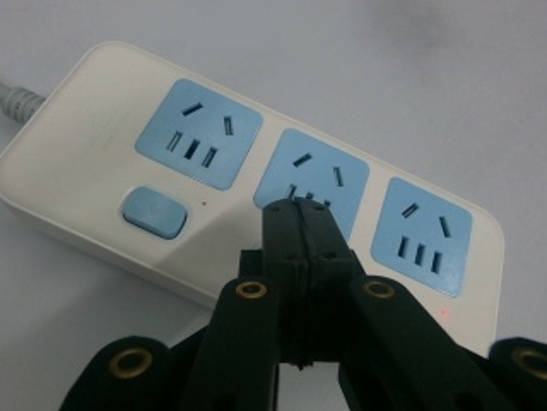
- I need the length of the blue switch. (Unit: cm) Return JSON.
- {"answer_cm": 2}
